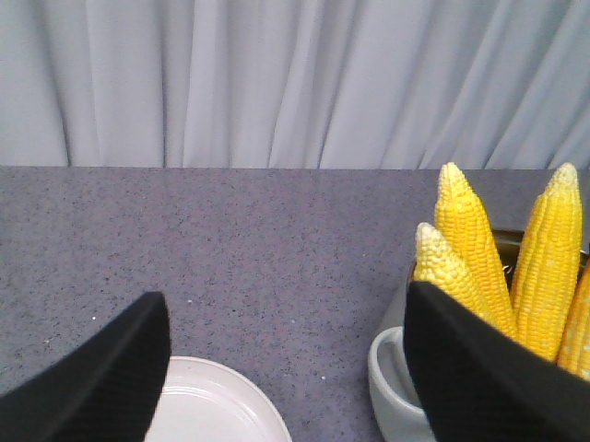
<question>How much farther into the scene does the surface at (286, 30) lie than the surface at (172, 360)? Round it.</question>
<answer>Roughly 8 inches.</answer>
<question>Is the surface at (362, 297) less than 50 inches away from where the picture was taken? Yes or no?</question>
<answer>Yes.</answer>
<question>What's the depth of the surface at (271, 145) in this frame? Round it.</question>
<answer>Roughly 28 inches.</answer>
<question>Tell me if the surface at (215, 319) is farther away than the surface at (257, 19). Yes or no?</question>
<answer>No.</answer>
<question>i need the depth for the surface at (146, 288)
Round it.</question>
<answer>Roughly 20 inches.</answer>
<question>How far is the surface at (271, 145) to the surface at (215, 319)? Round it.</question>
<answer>Roughly 12 inches.</answer>
